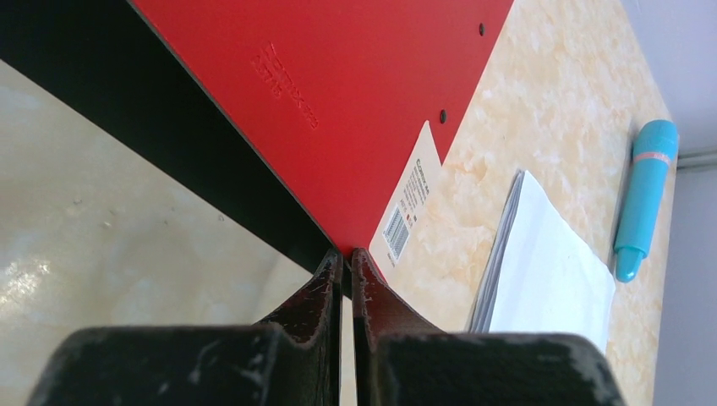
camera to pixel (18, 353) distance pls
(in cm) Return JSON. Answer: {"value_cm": 12.3}
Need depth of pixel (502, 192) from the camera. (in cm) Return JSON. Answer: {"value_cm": 30.0}
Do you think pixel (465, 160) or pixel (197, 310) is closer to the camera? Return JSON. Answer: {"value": "pixel (197, 310)"}
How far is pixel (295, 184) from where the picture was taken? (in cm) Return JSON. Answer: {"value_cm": 13.4}
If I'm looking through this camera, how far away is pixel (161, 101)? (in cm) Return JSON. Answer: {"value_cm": 15.3}
